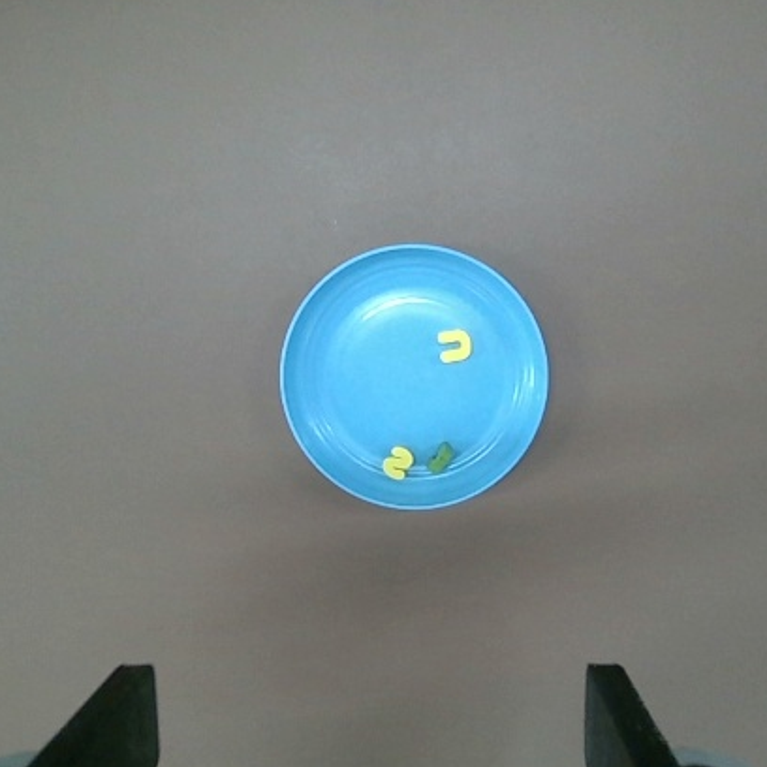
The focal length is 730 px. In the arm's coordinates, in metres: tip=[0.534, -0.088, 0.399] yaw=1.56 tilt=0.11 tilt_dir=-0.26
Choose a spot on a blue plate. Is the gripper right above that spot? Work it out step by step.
Blue plate: pixel (416, 350)
Where the gripper would land: (419, 386)
Offset right in the picture ≈ -0.001 m
Offset up in the picture ≈ 0.028 m
Picture right, in the arm's axes = (cos(yaw), sin(yaw)) = (cos(1.56), sin(1.56)) = (0.011, 1.000)
Picture up, in the arm's axes = (-sin(yaw), cos(yaw)) = (-1.000, 0.011)
Move = offset right × picture right + offset up × picture up = -0.001 × (0.011, 1.000) + 0.028 × (-1.000, 0.011) = (-0.028, -0.001) m
Target = tip + move = (0.534, -0.088) + (-0.028, -0.001) = (0.506, -0.089) m
Length of the move = √((-0.028)² + (-0.001)²) = 0.028 m
Lined up (within 0.02 m)? 0.028 ≥ 0.02, so no
